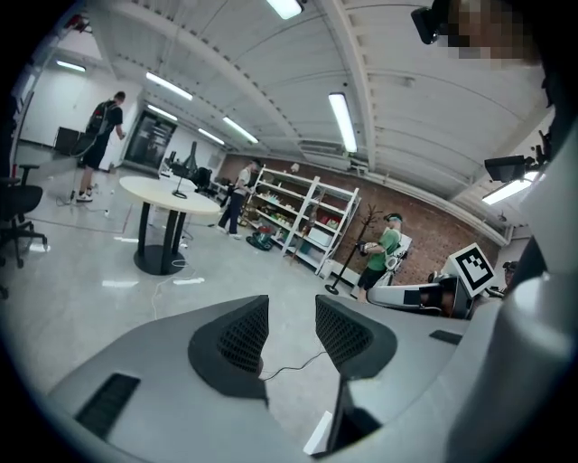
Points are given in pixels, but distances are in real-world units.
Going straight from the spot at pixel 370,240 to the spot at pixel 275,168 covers 12.7 ft.
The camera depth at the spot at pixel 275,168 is 15.4 ft.
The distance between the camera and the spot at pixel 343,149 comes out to 7.7 ft.
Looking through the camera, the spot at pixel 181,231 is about 4.3 ft away.
